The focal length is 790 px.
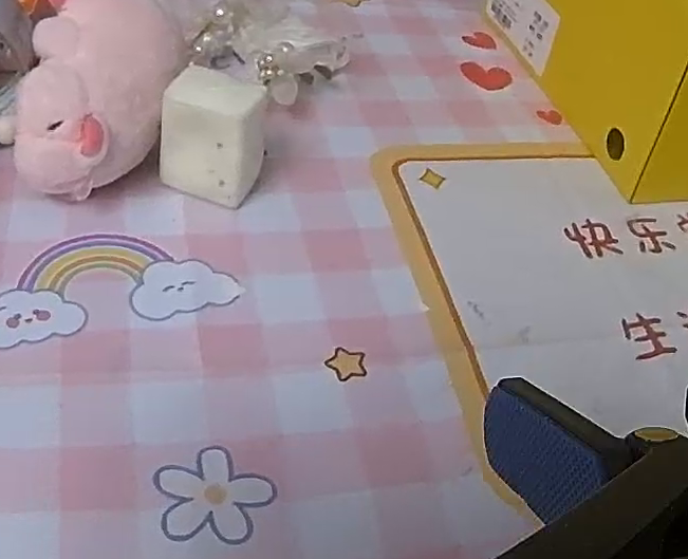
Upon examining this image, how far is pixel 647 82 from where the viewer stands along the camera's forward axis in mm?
383

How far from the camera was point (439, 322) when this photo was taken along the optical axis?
1.092 feet

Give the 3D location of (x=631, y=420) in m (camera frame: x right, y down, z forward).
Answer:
(0.120, 0.060, 0.311)

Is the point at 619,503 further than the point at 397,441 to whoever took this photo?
No

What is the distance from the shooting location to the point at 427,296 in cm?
34.2

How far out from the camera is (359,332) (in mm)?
321

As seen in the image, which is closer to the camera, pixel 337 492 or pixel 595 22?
pixel 337 492

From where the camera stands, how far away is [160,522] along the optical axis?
24.8 centimetres

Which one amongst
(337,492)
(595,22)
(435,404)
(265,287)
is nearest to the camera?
(337,492)

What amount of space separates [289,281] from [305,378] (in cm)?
5.1

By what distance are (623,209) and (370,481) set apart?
0.223 m

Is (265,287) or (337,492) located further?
(265,287)

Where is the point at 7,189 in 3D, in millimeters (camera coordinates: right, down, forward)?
(-157, -41, 345)

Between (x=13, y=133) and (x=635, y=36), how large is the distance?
32.5 cm

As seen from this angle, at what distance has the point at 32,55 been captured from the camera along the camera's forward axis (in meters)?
0.339

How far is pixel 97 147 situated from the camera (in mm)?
312

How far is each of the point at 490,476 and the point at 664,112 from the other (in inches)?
8.23

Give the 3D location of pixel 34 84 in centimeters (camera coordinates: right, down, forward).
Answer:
(-13.1, -8.3, 31.0)

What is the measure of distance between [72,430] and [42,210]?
120mm

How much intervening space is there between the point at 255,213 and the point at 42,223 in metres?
0.097

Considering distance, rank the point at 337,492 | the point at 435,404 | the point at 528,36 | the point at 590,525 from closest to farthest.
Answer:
1. the point at 590,525
2. the point at 337,492
3. the point at 435,404
4. the point at 528,36

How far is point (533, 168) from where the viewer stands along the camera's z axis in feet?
1.384

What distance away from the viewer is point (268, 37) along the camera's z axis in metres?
0.425
